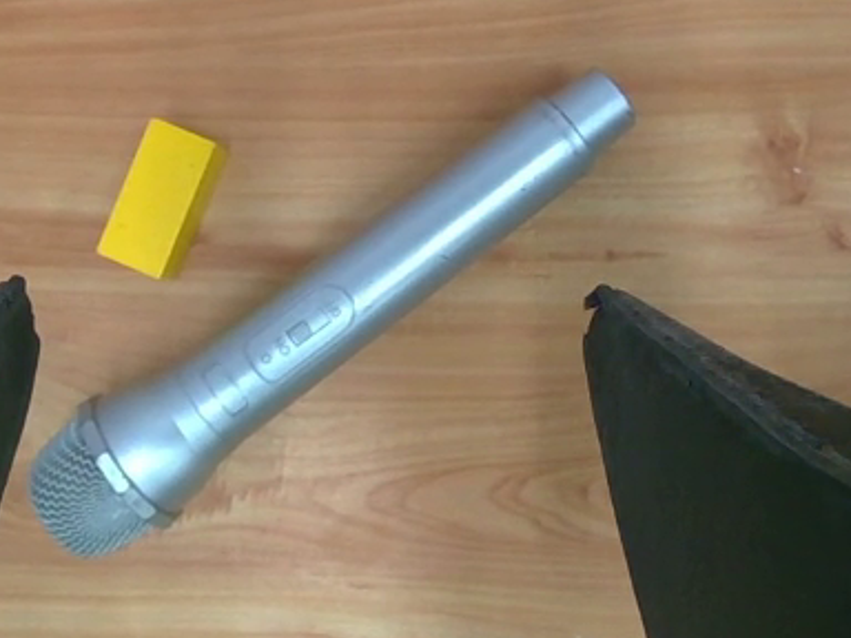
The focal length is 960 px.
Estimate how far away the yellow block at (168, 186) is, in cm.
32.2
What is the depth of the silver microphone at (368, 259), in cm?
31.1
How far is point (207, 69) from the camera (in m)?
0.35
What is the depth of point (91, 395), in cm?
34.7
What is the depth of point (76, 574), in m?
0.34
